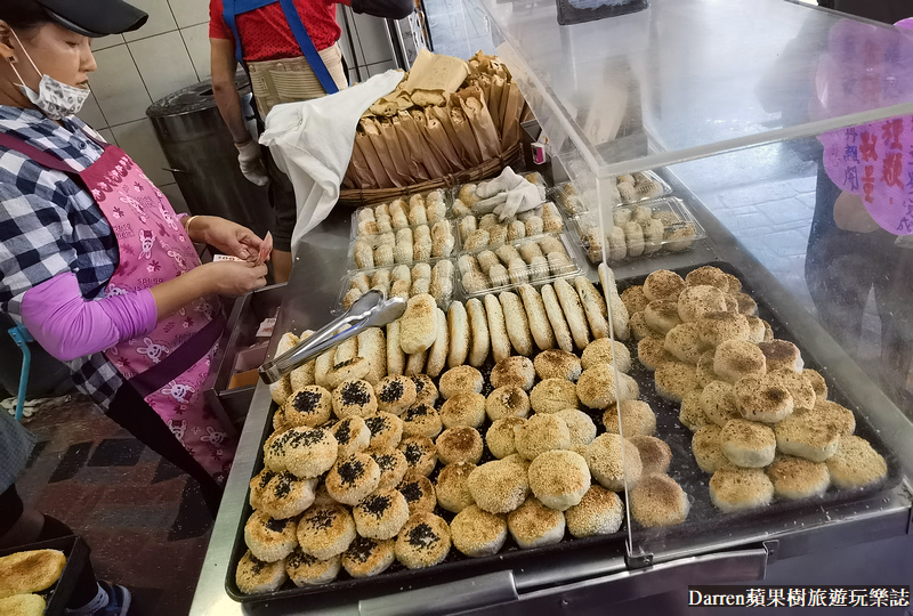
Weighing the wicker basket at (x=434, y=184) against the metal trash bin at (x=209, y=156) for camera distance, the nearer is the wicker basket.
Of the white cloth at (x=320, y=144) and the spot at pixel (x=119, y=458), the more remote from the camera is the spot at pixel (x=119, y=458).
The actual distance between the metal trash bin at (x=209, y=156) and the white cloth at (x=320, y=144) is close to 1.1m.
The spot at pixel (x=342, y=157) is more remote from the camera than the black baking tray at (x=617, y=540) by 0.7m.
